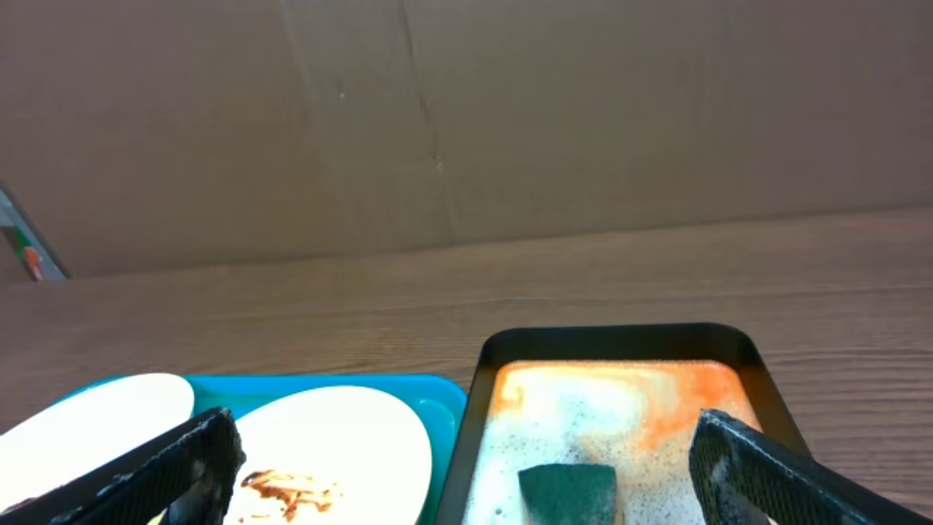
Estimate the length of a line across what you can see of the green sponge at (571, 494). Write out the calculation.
Actual span ≈ 4.9 cm
Opposite edges: (522, 494), (615, 494)
Span in pixels = 615 − 522 = 93 px
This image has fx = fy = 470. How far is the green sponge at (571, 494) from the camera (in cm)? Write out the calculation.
Distance = focal length × actual span / span in pixels = 470 × 4.9 / 93 = 24.8 cm
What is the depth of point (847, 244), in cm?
48.1
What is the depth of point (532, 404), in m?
0.341
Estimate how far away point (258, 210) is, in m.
0.702
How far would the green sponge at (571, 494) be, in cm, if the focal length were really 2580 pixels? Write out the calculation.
Distance = focal length × actual span / span in pixels = 2580 × 4.9 / 93 = 135.9 cm
